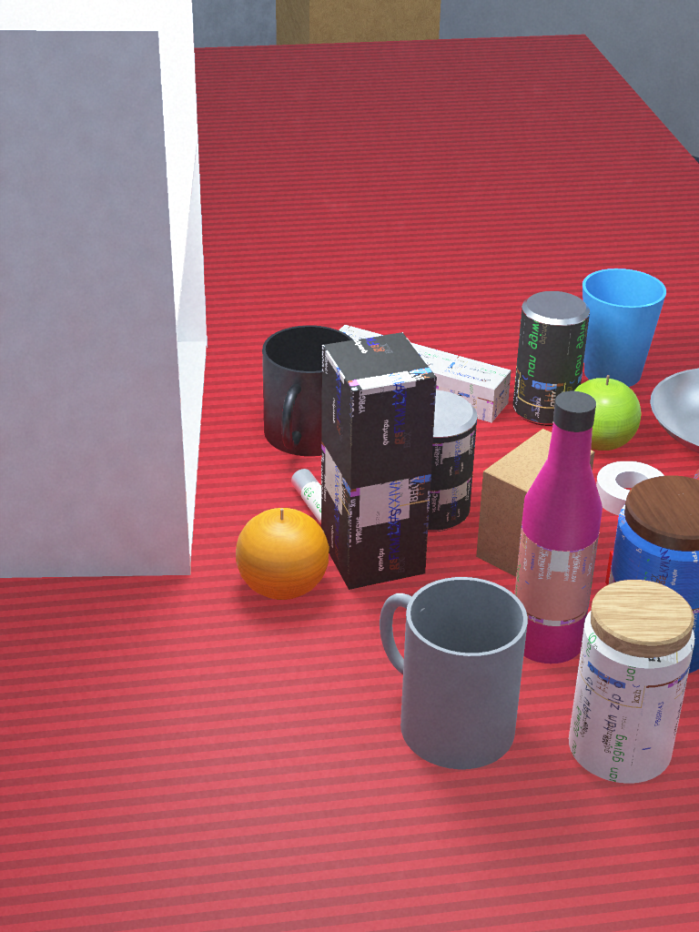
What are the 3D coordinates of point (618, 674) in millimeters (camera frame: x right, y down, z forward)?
(187, 145, 1012)

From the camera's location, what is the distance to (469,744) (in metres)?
1.069

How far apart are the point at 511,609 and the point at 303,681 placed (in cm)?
18.6

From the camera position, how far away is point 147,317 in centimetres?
112.1

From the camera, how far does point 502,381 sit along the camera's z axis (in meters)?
1.468

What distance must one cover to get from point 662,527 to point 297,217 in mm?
905

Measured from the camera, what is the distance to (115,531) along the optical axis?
123.6 centimetres

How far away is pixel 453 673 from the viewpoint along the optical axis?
1.031 meters

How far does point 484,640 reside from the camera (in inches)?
43.95

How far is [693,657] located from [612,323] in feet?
1.445

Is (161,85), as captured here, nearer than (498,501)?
Yes

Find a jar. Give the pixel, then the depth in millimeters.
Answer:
(631, 681), 1011 millimeters

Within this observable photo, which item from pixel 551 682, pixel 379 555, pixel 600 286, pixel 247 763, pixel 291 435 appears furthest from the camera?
pixel 600 286

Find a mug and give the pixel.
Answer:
(295, 389)

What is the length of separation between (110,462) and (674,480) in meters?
0.454

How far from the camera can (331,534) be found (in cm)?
127.3

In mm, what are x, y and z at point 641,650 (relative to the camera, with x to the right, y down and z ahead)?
(199, 126, 998)

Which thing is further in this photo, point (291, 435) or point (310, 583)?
point (291, 435)

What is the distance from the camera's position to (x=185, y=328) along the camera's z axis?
62.00 inches
